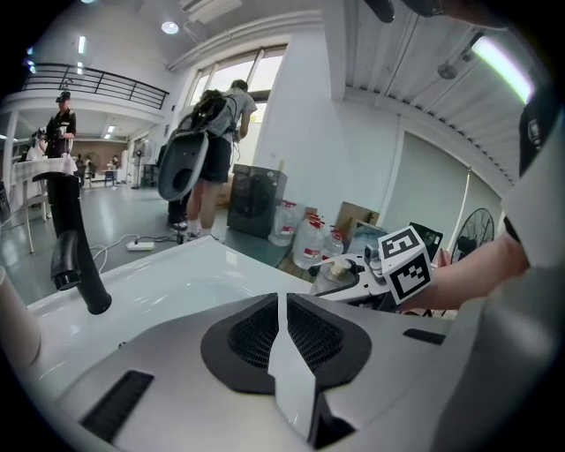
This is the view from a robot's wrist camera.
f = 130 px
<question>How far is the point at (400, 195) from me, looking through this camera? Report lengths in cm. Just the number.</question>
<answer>165.9</answer>
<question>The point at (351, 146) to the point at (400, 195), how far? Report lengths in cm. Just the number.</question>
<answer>109.1</answer>
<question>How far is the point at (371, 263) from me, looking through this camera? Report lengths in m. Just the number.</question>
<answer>0.181</answer>
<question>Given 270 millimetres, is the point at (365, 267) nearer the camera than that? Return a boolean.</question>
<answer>true</answer>
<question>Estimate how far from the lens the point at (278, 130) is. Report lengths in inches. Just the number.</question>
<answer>81.3</answer>
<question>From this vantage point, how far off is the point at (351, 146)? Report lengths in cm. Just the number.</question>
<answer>176.9</answer>
